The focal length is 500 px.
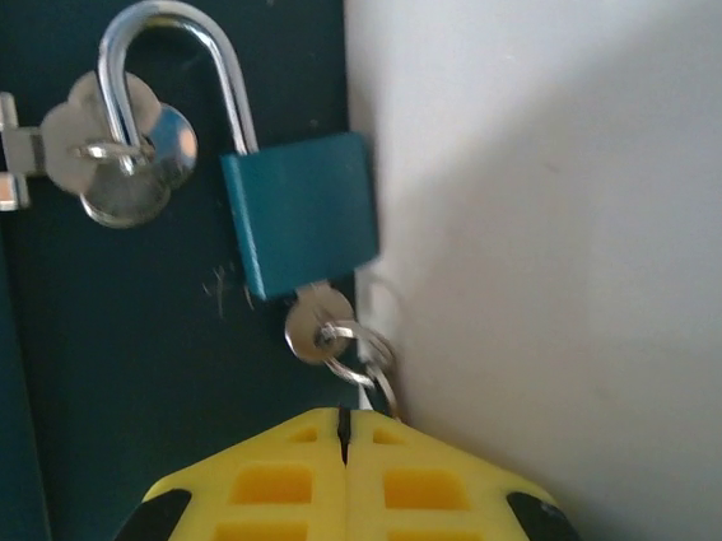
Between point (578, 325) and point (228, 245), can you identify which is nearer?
point (578, 325)

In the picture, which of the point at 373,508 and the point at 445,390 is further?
the point at 445,390

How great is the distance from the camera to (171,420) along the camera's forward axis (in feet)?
0.297

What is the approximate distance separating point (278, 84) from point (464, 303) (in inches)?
2.05

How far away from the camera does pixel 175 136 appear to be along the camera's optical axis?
8.0cm

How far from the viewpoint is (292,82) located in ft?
0.301

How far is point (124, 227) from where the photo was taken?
0.082 meters

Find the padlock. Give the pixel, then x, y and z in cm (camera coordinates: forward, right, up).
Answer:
(299, 227), at (8.5, -1.1, 0.7)

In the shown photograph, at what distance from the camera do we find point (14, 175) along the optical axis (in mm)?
71

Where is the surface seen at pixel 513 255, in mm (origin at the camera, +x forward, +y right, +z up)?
(68, 21, 2)

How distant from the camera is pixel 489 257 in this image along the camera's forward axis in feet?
0.237

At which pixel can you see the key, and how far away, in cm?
(316, 329), 9.4 cm

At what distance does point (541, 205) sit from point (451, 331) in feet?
0.088

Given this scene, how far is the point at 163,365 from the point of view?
88 millimetres

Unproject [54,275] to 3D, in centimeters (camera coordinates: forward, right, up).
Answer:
(7.9, -5.0, -0.1)

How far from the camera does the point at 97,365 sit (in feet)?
0.276

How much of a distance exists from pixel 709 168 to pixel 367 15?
6.3cm

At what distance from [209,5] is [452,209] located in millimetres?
55
